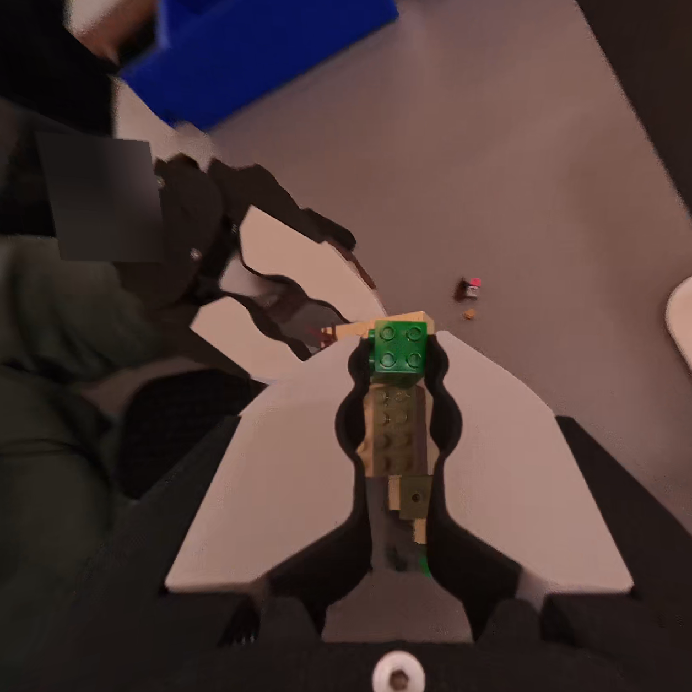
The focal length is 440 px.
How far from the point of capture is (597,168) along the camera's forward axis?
319 mm

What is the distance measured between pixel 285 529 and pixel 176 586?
0.016 m

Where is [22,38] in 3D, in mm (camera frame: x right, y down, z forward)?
(-686, -659, 1105)

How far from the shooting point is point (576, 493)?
7.1 centimetres

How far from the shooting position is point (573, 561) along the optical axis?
60mm

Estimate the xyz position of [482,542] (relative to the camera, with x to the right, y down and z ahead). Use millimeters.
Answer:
(22, 31, 65)

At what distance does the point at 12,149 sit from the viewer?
16.4 cm

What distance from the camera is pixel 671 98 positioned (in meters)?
0.304

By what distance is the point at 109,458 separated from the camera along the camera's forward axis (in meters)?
0.494

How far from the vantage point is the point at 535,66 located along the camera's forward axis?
1.211 ft

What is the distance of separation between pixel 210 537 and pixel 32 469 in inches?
17.75

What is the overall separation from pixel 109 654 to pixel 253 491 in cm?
2.8

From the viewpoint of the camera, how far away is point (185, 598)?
6.3cm

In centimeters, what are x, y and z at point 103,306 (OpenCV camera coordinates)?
(-21.2, -3.2, 43.2)

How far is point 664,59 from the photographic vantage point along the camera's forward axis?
1.030ft
